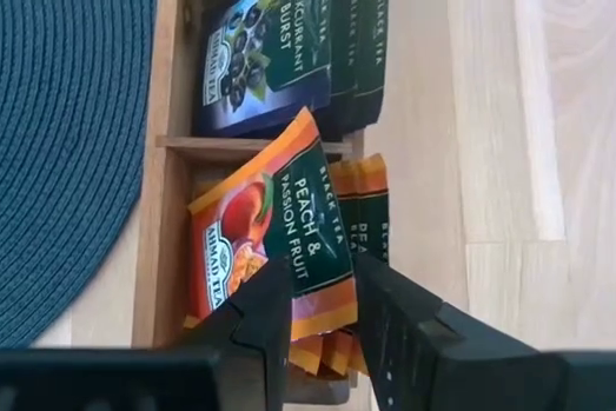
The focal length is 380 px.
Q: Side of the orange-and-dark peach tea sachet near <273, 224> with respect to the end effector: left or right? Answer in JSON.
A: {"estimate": "left"}
